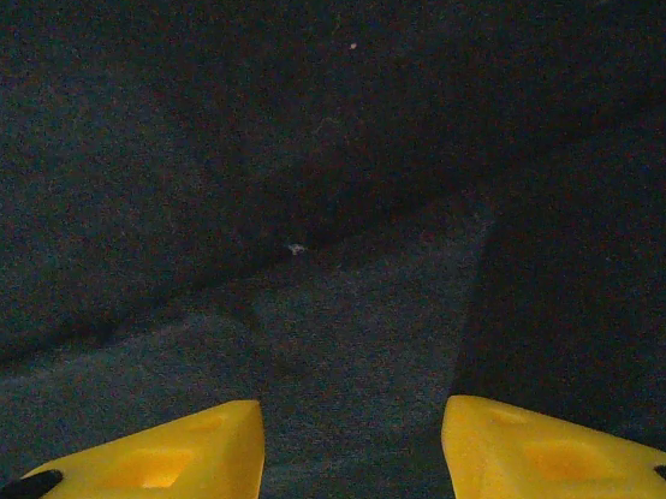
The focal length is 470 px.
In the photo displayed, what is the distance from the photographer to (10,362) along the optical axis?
0.136m

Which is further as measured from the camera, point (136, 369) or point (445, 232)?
point (136, 369)

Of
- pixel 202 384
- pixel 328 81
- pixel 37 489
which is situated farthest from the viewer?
pixel 202 384

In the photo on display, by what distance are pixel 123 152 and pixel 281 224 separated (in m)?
0.038

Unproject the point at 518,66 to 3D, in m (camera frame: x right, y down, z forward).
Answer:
(0.030, -0.029, 0.073)

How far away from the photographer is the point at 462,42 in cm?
7.4

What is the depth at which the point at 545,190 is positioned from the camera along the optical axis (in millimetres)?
80

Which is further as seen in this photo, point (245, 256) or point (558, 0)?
point (245, 256)

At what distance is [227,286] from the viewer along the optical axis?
106 mm

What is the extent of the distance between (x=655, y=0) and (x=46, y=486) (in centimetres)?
10.8

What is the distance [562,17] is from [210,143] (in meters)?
0.066

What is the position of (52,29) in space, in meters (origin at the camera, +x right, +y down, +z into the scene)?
(-0.056, -0.044, 0.095)

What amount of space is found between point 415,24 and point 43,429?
15.1cm

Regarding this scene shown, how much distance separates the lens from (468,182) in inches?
3.29

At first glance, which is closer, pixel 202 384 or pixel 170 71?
pixel 170 71

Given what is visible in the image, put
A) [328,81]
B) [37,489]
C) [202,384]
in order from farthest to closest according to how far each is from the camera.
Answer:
[202,384] → [328,81] → [37,489]

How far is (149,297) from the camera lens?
113 mm

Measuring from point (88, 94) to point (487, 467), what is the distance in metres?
0.103

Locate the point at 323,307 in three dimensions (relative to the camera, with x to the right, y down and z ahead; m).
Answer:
(-0.002, 0.012, 0.100)

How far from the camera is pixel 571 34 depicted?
7.0 cm

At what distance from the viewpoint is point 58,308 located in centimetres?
12.4

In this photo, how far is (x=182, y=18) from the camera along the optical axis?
8.7cm

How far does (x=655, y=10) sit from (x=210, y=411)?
0.096 meters
